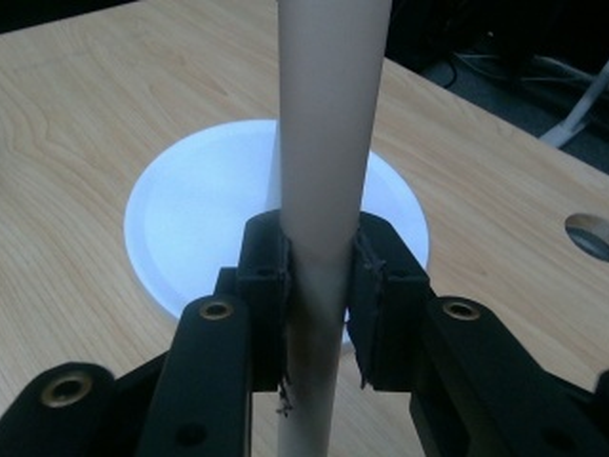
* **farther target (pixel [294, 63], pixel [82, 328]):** pixel [82, 328]
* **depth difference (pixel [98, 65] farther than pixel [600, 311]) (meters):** 0.122
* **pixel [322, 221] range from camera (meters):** 0.082
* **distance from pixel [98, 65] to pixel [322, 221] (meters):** 0.422
